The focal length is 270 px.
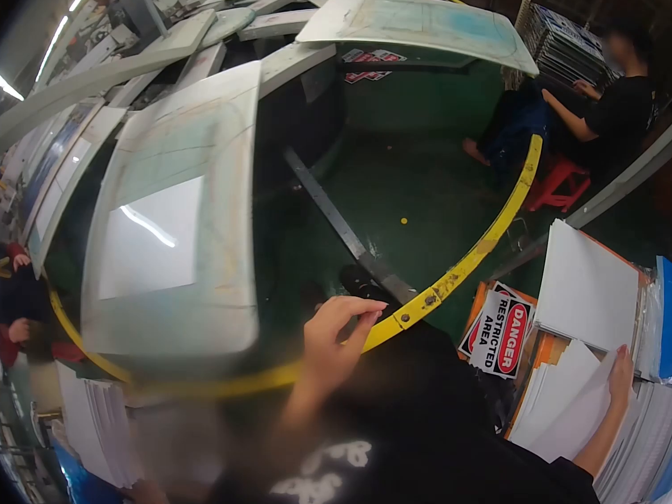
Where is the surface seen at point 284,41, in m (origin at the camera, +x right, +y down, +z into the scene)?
(-0.403, -1.465, 1.471)

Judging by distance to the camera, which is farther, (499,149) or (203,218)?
(499,149)

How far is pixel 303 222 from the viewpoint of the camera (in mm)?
1293

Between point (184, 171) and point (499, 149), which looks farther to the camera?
point (499, 149)

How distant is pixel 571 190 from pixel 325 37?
1521 mm

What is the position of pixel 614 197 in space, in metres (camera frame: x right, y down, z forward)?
(0.543, -0.112, 0.315)

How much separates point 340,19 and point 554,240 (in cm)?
101.5

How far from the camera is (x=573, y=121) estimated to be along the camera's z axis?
0.645 metres

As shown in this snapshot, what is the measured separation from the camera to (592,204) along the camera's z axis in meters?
0.388

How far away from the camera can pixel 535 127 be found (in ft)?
2.241

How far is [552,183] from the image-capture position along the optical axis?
1.073 m

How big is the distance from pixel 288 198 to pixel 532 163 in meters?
0.987

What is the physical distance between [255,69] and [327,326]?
2.631ft

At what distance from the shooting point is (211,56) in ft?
2.651

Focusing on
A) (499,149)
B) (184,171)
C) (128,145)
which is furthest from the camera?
(499,149)

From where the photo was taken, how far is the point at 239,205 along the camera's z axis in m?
0.509

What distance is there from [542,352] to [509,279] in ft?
2.530

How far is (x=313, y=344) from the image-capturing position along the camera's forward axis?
26.9cm

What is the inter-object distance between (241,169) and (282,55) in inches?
22.44

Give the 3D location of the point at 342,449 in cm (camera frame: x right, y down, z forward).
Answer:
(0.1, 20.7, 23.2)

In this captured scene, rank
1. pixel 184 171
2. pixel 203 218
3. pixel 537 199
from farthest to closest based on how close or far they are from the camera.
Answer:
pixel 537 199, pixel 184 171, pixel 203 218

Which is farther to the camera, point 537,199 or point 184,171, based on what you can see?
point 537,199

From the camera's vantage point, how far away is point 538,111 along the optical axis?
686 mm
